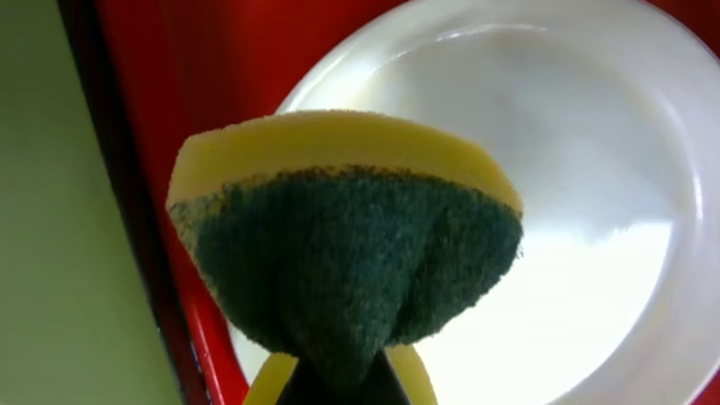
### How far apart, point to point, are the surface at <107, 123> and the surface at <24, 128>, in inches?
Looks like 1.0 inches.

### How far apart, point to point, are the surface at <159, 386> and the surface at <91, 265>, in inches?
Looks like 2.0 inches.

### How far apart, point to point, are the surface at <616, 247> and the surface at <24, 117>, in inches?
Looks like 8.3 inches.

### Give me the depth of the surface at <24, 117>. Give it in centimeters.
About 13.6 centimeters.

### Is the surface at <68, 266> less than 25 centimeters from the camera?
yes

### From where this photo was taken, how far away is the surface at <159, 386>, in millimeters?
Looks like 162 millimeters.

